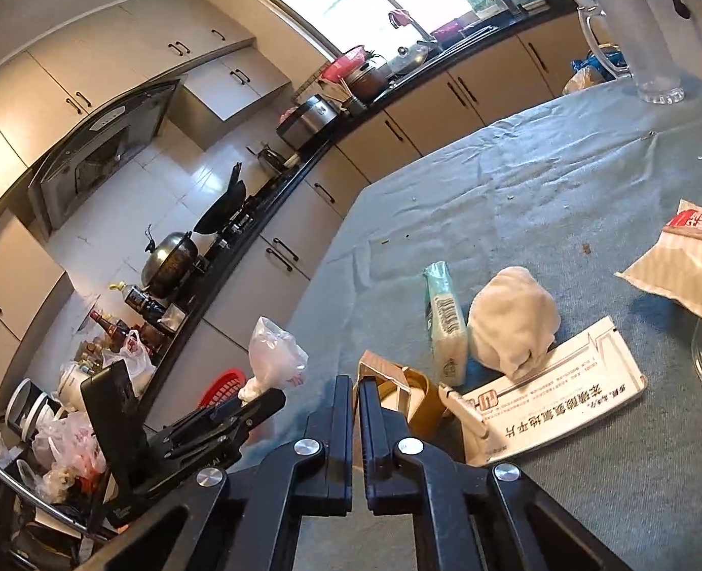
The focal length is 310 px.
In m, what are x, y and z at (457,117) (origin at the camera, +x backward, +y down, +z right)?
(-1.219, -0.774, 0.486)

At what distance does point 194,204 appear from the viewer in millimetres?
1510

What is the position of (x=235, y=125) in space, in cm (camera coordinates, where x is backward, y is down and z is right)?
(-171.2, -103.8, -73.2)

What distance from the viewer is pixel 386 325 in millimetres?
296

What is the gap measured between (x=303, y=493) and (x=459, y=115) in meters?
1.501

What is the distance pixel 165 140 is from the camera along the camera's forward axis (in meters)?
1.430

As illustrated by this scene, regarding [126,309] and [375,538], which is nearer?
[375,538]

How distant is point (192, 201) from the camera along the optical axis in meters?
1.507

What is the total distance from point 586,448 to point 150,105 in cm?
163.0

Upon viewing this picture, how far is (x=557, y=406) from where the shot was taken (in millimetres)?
127

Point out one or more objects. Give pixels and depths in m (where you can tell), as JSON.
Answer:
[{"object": "flat white medicine box", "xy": [558, 399], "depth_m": 0.129}, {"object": "crumpled white cloth", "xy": [512, 323], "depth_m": 0.148}, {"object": "open orange carton", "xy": [370, 361]}, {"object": "snack packet", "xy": [690, 262]}, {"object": "teal tissue pack", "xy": [444, 328], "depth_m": 0.174}, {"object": "pitcher", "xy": [644, 39]}]

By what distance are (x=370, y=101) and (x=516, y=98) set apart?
75.9cm

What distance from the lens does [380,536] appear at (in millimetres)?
149

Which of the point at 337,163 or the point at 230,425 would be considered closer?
the point at 230,425

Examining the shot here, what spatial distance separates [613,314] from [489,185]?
23.2cm

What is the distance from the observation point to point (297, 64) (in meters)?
1.714

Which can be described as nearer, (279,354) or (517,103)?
(279,354)

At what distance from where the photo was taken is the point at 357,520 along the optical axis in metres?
0.167
